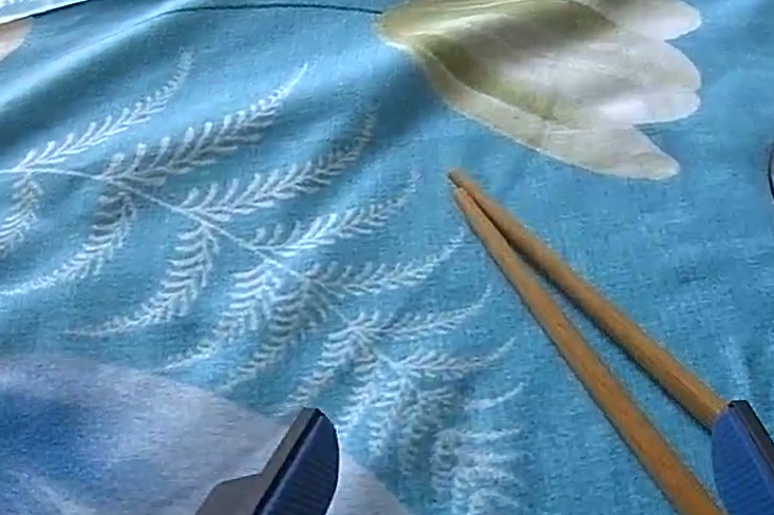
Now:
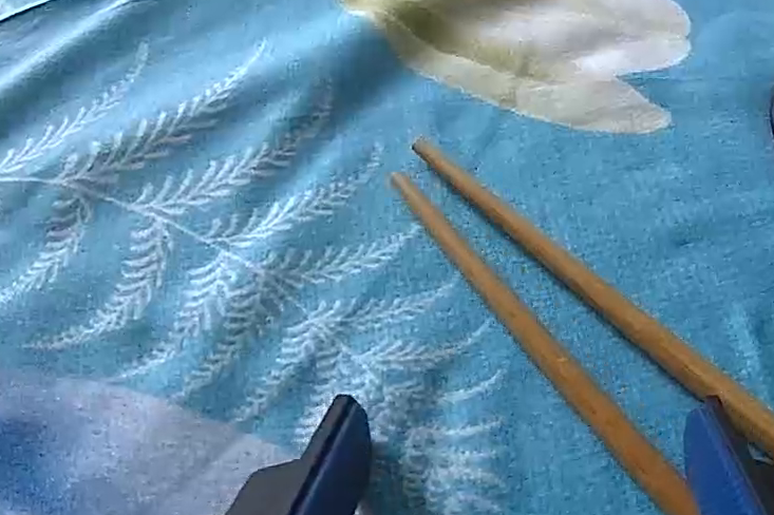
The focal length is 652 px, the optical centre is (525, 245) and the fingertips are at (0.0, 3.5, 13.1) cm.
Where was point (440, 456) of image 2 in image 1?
[467, 456]
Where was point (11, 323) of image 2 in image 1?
[53, 309]
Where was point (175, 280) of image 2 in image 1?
[221, 281]
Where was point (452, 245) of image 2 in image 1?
[485, 268]
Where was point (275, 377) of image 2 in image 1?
[316, 378]
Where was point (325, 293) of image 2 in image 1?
[365, 305]
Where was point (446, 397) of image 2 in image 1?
[472, 405]
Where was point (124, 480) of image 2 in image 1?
[166, 463]
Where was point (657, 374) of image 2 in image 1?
[660, 394]
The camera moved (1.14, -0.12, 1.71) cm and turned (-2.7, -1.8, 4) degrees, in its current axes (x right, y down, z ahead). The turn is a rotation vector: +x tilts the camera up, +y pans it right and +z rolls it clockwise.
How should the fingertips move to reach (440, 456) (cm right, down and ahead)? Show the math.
In image 1: (467, 456)
Lens distortion: small
With the camera's turn undone = (467, 456) rotated by (2.7, 1.8, -4) degrees = (502, 425)
Disparity in x = 502 - 440 = 62 px
Pixels from centre = 502 - 525 = -23 px
Depth = (focal length * move right - pixels from centre * move ahead) / disparity = (652 * 1.14 - (-23) * 1.71) / 62 = (743.28 - (-39.33)) / 62 = 782.61 / 62 = 12.6 cm
Right of the camera ≈ -1.7 cm
Down from the camera ≈ 4.3 cm
Offset = (right, down, depth) - fingertips = (-1.7, 4.3, 12.6) - (0.0, 3.5, 13.1) = (-1.7, 0.8, -0.5) cm
Between the fingers? yes
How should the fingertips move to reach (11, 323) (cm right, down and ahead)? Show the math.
In image 1: (53, 309)
Lens distortion: too large to triangulate
Depth by eye ≈ 12.7 cm
Right of the camera ≈ -13.2 cm
Down from the camera ≈ 2.0 cm
Offset = (right, down, depth) - fingertips = (-13.2, 2.0, 12.7) - (0.0, 3.5, 13.1) = (-13.2, -1.5, -0.4) cm
Between the fingers? no
